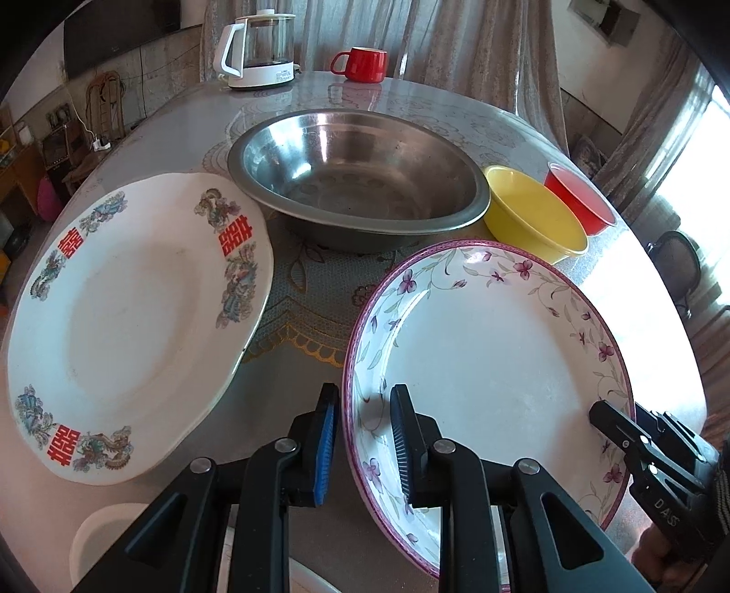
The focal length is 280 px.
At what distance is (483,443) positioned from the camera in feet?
0.403

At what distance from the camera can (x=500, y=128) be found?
0.438m

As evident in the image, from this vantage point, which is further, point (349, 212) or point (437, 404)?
point (349, 212)

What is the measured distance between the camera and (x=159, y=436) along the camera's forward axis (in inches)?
3.13

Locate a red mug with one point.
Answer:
[360,64]

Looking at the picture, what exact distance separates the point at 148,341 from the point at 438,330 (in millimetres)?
162

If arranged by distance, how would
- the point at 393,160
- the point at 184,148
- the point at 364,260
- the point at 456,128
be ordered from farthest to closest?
the point at 456,128 > the point at 184,148 > the point at 393,160 > the point at 364,260

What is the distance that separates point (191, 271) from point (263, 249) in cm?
6.4

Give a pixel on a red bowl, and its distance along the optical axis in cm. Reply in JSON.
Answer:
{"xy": [579, 200], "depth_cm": 20.7}

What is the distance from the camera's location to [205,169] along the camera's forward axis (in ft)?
0.683

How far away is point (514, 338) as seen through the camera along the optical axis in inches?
6.11

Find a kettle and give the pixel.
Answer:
[260,50]

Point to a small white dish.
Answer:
(105, 533)

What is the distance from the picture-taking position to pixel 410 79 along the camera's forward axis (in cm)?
120.8

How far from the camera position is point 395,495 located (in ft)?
0.317

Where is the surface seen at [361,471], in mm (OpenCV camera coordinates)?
(-1, 55, 90)

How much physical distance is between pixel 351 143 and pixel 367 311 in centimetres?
15.7

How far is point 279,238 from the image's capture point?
0.566 ft

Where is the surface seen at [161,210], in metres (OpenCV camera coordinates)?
(-0.133, -0.072, 0.140)

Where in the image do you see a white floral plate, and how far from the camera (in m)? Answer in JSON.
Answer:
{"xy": [492, 356], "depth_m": 0.148}

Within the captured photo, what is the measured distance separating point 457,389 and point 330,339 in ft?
0.232

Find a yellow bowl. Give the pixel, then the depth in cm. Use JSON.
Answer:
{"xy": [534, 219], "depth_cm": 23.1}

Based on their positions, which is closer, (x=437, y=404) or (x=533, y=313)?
(x=437, y=404)
